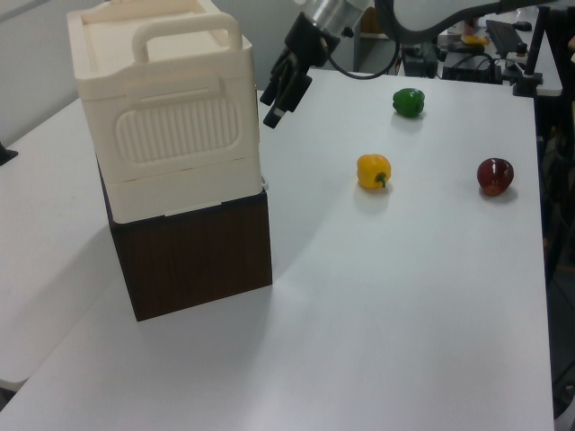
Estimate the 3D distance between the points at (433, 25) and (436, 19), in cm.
0.9
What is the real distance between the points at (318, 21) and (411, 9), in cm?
15.5
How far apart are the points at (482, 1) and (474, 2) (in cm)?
0.9
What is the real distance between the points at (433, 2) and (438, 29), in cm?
3.8
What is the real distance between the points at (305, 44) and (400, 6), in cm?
17.3
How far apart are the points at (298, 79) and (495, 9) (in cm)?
28.3
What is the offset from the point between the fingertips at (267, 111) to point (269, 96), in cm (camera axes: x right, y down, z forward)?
0.2, -3.2, 3.0
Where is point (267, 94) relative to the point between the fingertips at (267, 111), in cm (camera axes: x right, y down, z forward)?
-0.1, -3.5, 2.8
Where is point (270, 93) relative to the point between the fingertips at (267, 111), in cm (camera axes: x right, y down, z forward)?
0.5, -3.6, 2.8
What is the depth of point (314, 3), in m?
0.801
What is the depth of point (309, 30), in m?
0.819
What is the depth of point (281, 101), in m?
0.834
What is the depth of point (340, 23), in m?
0.805
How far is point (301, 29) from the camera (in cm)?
82.6
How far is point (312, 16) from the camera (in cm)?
80.6
